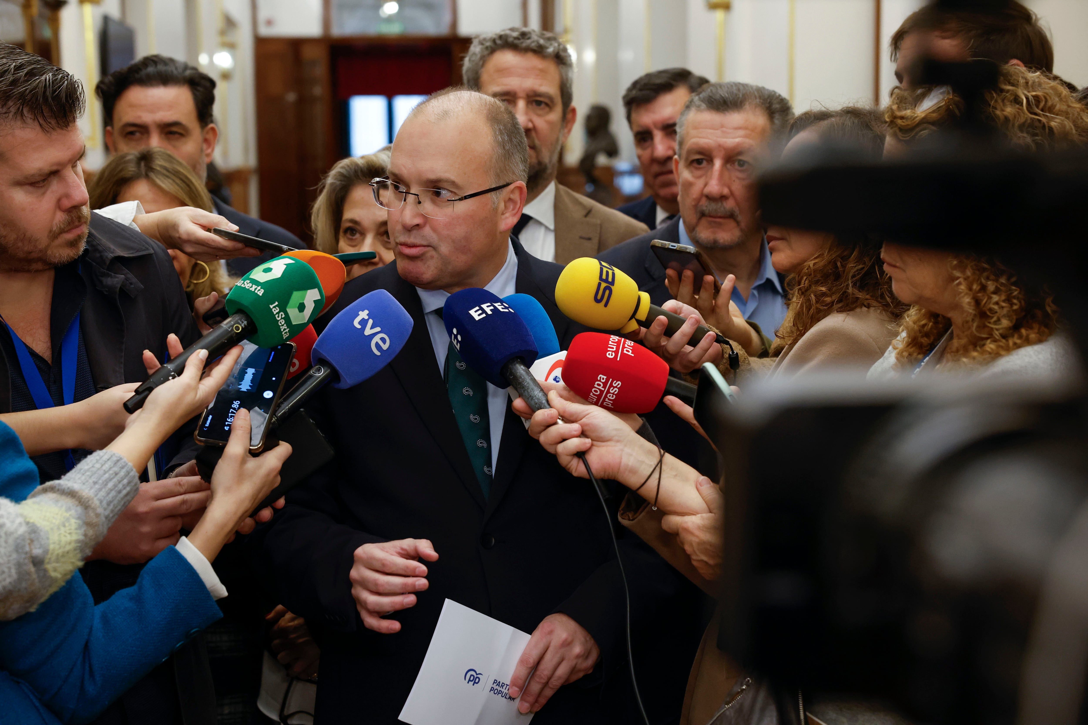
**Question:** Estimate the distance that separates the green microphone at (252, 317) and the yellow ser microphone at (616, 302). Tell me briefly.
**Answer:** 39 centimetres or so.

**Question:** Check whether the distance from the camera to the eyeglasses is below 300 centimetres.
**Answer:** yep

**Question:** How far away does the red europa press microphone at (619, 374) sit from the point where this was shot? Tell me briefly.
**Answer:** Estimated at 133 centimetres.

